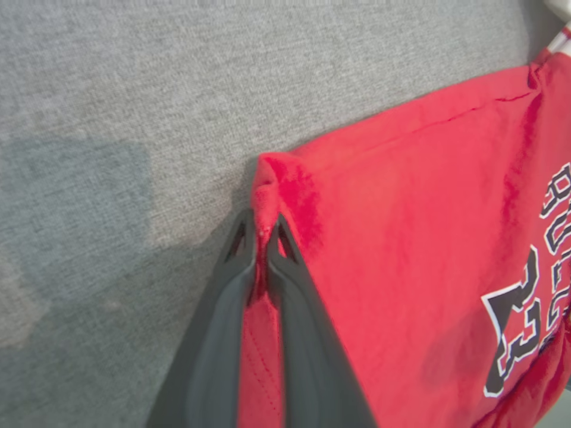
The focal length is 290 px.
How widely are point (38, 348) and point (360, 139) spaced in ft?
0.443

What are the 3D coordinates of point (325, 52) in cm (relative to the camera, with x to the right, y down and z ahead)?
(1.6, -6.7, 12.1)

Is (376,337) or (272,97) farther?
(376,337)

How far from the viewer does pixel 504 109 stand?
0.587ft

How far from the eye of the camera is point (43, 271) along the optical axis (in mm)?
74

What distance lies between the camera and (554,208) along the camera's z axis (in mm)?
220

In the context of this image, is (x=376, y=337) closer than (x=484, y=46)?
Yes

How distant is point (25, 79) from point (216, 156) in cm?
5.9

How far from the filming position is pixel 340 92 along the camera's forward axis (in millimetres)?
125

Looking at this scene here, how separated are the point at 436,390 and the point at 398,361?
0.042m

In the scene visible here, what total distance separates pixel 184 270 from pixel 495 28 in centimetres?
23.3

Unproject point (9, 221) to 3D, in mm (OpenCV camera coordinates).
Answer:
(-76, 2, 69)

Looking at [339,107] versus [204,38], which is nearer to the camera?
[204,38]

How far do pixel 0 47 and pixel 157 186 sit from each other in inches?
2.25

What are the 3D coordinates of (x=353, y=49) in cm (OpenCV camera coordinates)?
(3.0, -7.2, 12.8)

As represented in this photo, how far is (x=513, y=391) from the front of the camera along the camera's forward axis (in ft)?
0.710

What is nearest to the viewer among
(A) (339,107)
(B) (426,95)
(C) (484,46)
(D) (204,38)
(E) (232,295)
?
(E) (232,295)

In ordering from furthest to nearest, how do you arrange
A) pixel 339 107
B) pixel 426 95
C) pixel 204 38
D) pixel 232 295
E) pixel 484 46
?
pixel 484 46
pixel 426 95
pixel 339 107
pixel 204 38
pixel 232 295

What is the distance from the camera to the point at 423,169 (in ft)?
0.491

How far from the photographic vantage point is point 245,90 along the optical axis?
4.05 inches

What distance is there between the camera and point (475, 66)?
0.175 metres

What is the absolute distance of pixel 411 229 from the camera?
0.485 feet

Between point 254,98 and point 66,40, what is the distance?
2.42 inches
